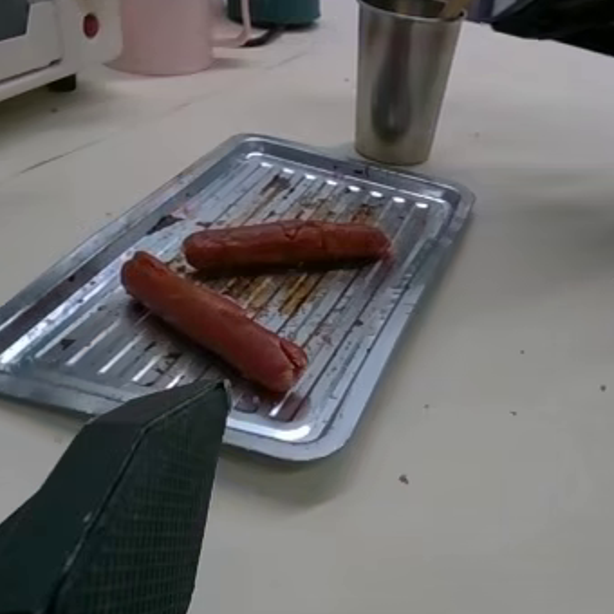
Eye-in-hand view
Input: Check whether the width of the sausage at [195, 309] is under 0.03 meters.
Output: yes
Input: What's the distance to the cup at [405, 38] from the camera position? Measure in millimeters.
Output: 388 millimeters
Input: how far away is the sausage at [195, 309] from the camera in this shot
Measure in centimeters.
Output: 25.2 centimeters
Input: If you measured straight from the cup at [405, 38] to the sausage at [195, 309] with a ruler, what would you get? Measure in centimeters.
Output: 22.3 centimeters
